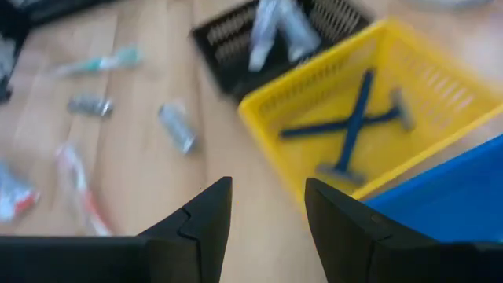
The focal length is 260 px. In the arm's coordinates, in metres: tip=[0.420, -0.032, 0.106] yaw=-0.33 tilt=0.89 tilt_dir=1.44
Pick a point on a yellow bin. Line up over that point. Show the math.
Yellow bin: at (310, 97)
Going straight down, the gripper lands at: (297, 233)
Offset right in the picture ≈ 0.025 m
Offset up in the picture ≈ 0.118 m
Picture right, in the arm's axes = (cos(yaw), sin(yaw)) = (cos(-0.33), sin(-0.33)) = (0.946, -0.324)
Picture up, in the arm's axes = (-sin(yaw), cos(yaw)) = (0.324, 0.946)
Move = offset right × picture right + offset up × picture up = 0.025 × (0.946, -0.324) + 0.118 × (0.324, 0.946) = (0.062, 0.104) m
Target = tip + move = (0.420, -0.032) + (0.062, 0.104) = (0.482, 0.072) m
Length of the move = √(0.062² + 0.104²) = 0.121 m
Lined up before moving (within 0.02 m)? 0.121 ≥ 0.02, so no
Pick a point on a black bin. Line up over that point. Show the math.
Black bin: at (338, 20)
Going straight down, the gripper lands at: (297, 233)
Offset right in the picture ≈ 0.065 m
Offset up in the picture ≈ 0.207 m
Picture right, in the arm's axes = (cos(yaw), sin(yaw)) = (cos(-0.33), sin(-0.33)) = (0.946, -0.324)
Picture up, in the arm's axes = (-sin(yaw), cos(yaw)) = (0.324, 0.946)
Move = offset right × picture right + offset up × picture up = 0.065 × (0.946, -0.324) + 0.207 × (0.324, 0.946) = (0.129, 0.175) m
Target = tip + move = (0.420, -0.032) + (0.129, 0.175) = (0.549, 0.143) m
Length of the move = √(0.129² + 0.175²) = 0.217 m
Lined up before moving (within 0.02 m)? 0.217 ≥ 0.02, so no
